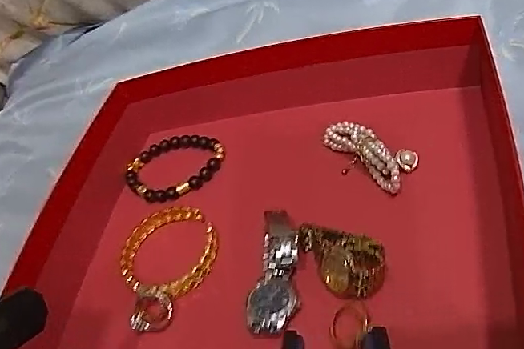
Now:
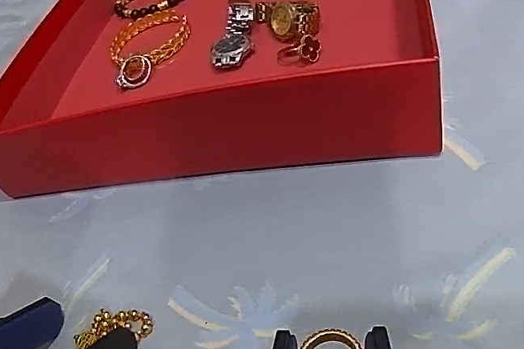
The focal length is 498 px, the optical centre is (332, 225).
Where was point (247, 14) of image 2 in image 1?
[290, 251]
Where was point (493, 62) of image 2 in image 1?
out of view
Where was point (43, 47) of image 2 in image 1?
[41, 259]
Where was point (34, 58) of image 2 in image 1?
[32, 277]
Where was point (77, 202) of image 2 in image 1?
out of view
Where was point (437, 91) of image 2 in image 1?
out of view
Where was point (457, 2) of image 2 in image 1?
out of view
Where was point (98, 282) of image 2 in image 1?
out of view
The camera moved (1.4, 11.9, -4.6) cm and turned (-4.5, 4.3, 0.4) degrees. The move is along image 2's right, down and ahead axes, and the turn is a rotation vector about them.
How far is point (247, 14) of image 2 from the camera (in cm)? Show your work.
In image 1: (290, 251)
Lens distortion: too large to triangulate
Depth by eye ~ 27.0 cm
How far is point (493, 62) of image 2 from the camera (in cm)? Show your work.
In image 1: out of view, so can't triangulate
Depth by eye ~ 22.8 cm
